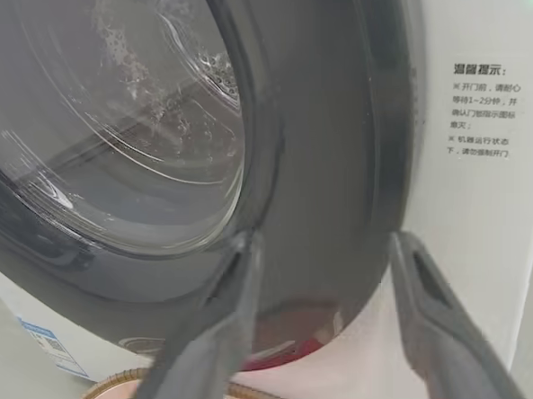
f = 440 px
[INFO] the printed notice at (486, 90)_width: 3 cm.
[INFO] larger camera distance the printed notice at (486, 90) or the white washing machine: The white washing machine.
